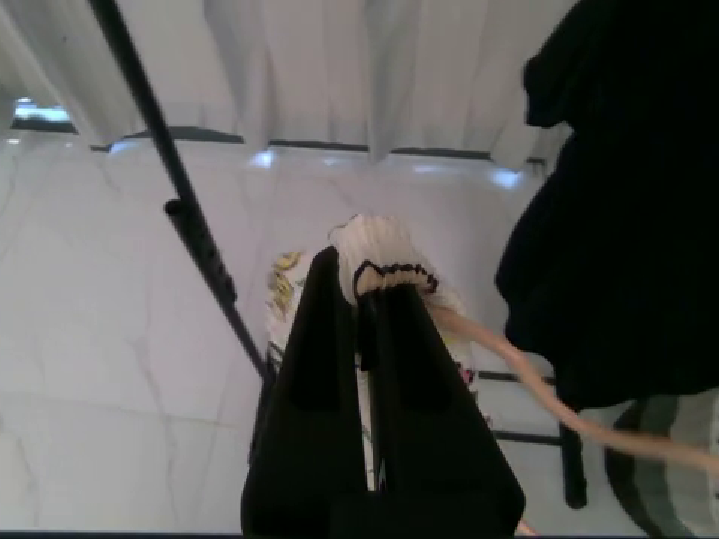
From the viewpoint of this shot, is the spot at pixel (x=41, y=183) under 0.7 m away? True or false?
False
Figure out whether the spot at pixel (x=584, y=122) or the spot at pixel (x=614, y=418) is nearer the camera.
The spot at pixel (x=584, y=122)
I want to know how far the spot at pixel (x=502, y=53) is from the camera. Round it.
1.3 m
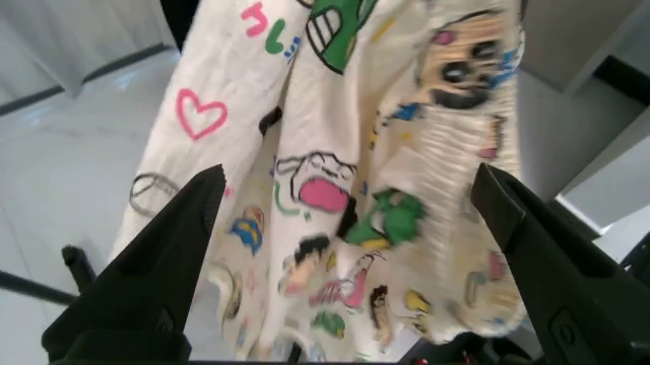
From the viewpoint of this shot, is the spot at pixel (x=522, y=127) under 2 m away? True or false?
True
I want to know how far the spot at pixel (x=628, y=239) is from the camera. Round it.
0.9 m
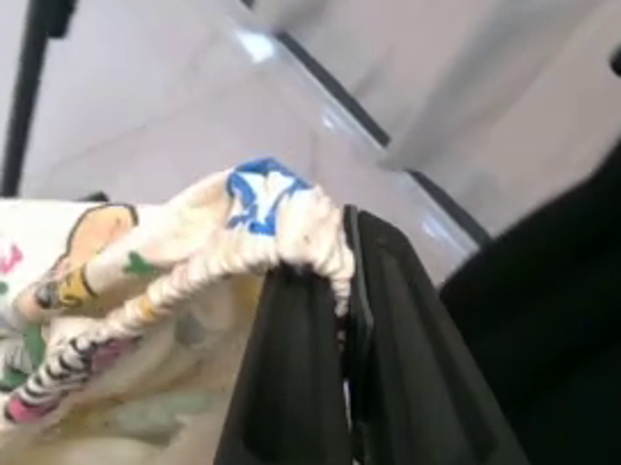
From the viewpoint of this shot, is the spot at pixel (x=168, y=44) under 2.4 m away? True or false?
True
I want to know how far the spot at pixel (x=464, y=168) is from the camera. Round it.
1.4 m
